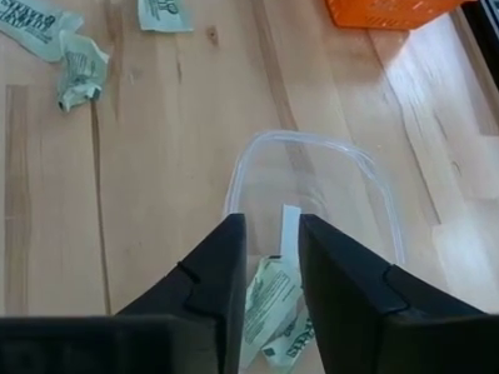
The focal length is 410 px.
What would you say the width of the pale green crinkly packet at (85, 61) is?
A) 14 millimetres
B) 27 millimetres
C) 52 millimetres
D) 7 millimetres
B
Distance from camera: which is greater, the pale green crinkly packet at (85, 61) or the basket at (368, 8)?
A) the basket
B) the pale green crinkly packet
A
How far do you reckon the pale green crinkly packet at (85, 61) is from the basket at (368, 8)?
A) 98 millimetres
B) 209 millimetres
B
